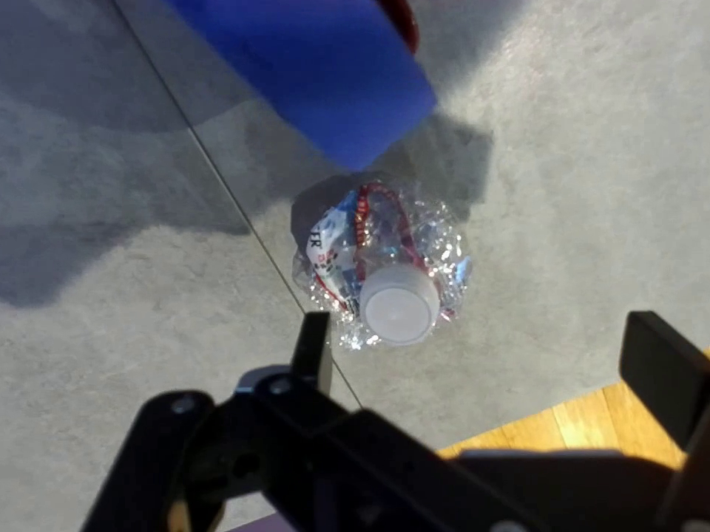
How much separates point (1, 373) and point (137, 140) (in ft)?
0.439

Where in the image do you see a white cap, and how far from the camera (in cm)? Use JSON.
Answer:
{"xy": [399, 309], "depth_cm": 19.0}

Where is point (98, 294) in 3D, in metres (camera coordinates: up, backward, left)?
(-0.012, -0.239, 0.111)

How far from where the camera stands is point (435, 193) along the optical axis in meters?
0.229

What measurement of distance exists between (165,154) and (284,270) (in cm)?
6.8

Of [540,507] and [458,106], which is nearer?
[540,507]

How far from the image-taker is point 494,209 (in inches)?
9.24

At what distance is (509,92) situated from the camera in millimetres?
211

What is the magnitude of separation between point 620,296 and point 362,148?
19.9 centimetres

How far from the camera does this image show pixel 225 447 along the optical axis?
0.364ft

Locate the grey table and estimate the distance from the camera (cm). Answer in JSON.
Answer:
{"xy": [623, 214], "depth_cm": 24.0}

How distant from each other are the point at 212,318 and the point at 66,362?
71 millimetres

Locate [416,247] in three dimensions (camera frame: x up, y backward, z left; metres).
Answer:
(0.007, -0.207, -0.024)

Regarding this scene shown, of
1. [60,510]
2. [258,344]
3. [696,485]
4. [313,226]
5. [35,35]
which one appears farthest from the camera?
[60,510]

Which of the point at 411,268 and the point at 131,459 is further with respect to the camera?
the point at 411,268

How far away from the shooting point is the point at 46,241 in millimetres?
225

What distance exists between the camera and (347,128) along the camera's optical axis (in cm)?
10.7

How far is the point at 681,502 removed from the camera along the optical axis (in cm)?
7.2

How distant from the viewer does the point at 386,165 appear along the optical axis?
0.222 meters
